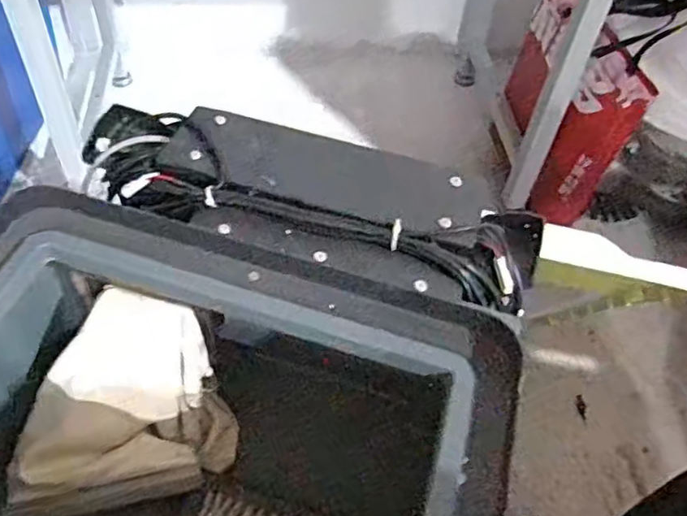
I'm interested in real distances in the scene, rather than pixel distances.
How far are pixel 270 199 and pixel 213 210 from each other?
0.046 metres

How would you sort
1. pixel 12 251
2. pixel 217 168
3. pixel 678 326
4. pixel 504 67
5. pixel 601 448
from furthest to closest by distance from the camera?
pixel 504 67, pixel 678 326, pixel 601 448, pixel 217 168, pixel 12 251

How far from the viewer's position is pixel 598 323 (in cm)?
123.1

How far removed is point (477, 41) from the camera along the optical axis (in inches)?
61.43

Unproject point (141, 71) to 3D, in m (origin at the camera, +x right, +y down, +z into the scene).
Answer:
(-0.506, -0.468, 1.566)

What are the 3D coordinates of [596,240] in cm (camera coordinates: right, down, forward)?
(25.3, -2.0, 66.3)

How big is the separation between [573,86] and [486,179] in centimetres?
34.8

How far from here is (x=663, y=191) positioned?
132.6 cm

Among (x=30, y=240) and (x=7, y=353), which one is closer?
(x=30, y=240)

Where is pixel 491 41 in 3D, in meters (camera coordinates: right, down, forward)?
(0.358, -0.530, 1.553)

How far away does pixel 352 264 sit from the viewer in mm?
492

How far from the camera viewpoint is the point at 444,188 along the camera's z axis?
542 mm

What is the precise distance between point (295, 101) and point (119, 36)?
46.8 cm

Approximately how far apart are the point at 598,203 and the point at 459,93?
17.56 inches

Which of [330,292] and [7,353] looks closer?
[330,292]

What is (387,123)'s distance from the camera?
1738 mm

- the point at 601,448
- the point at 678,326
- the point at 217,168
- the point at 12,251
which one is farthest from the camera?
the point at 678,326

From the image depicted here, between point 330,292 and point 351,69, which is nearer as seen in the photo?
point 330,292

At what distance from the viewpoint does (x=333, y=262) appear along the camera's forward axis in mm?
491

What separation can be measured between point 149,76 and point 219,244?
1240 mm

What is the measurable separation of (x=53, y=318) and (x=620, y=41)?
1054 millimetres

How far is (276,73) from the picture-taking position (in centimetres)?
168.7

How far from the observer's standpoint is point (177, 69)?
1610mm
